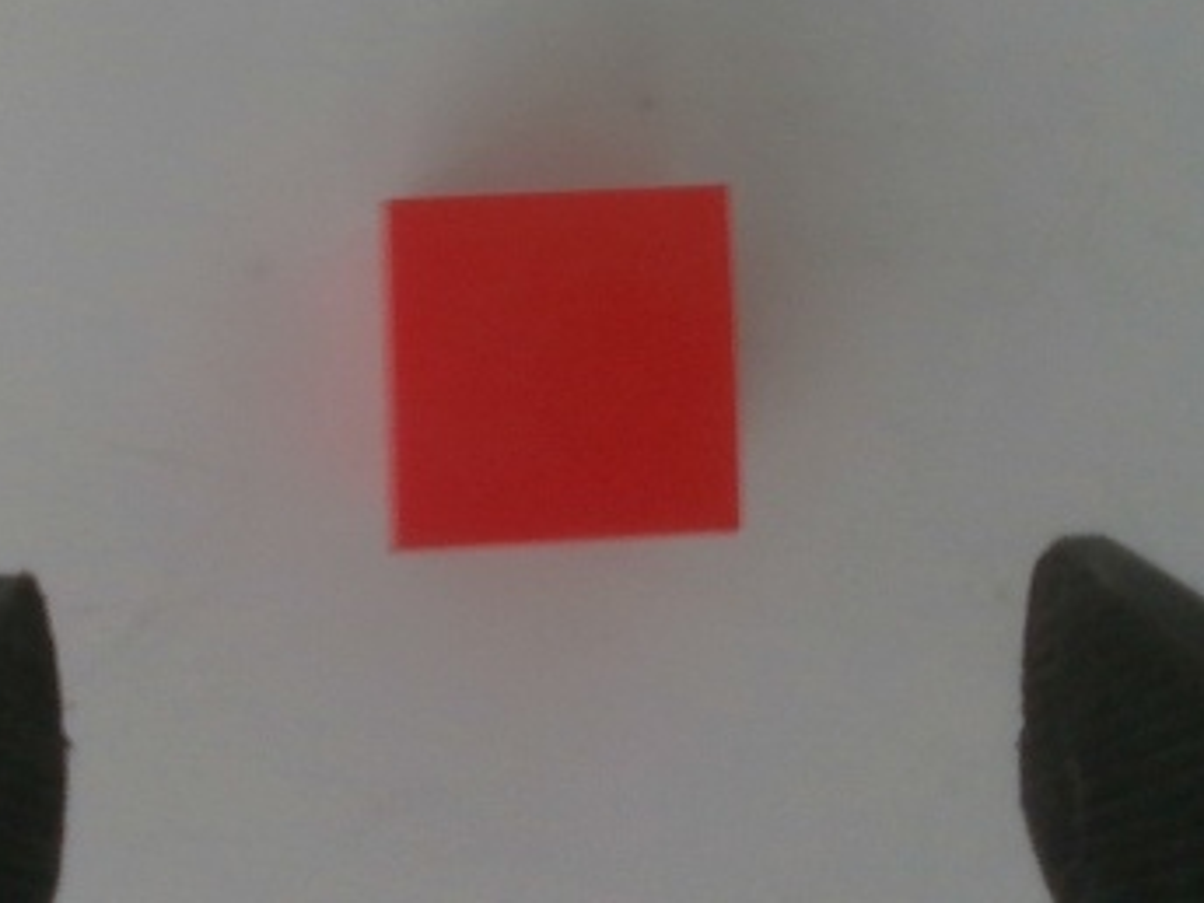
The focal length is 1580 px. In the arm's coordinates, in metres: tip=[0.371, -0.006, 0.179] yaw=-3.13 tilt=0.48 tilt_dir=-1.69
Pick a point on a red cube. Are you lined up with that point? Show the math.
Red cube: at (565, 365)
Spot straight below the gripper: (499, 551)
Error right in the picture: about 0.011 m
Error up in the picture: about 0.026 m
Picture right, in the arm's axes = (cos(yaw), sin(yaw)) = (cos(-3.13), sin(-3.13)) = (-1.000, -0.012)
Picture up, in the arm's axes = (-sin(yaw), cos(yaw)) = (0.012, -1.000)
Move = error right * picture right + error up * picture up = 0.011 * (-1.000, -0.012) + 0.026 * (0.012, -1.000) = (-0.011, -0.026) m
New position = tip + move = (0.371, -0.006) + (-0.011, -0.026) = (0.360, -0.032) m
Length of the move = sqrt((-0.011)^2 + (-0.026)^2) = 0.028 m
Lined up (within 0.02 m)? 0.028 >= 0.02, so no
